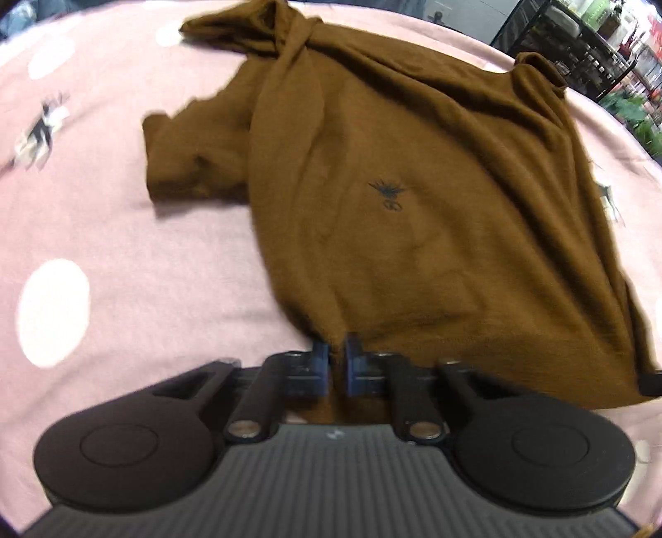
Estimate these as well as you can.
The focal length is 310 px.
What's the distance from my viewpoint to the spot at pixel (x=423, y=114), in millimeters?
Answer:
I'd estimate 232 mm.
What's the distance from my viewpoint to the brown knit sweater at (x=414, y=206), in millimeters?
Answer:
I'd estimate 192 mm.
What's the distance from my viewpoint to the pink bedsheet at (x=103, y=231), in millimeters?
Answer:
I'd estimate 160 mm.
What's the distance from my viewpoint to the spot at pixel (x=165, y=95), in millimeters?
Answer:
I'd estimate 204 mm.
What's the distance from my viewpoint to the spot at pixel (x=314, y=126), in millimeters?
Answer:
I'd estimate 204 mm.
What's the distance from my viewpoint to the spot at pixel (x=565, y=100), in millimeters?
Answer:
I'd estimate 297 mm.
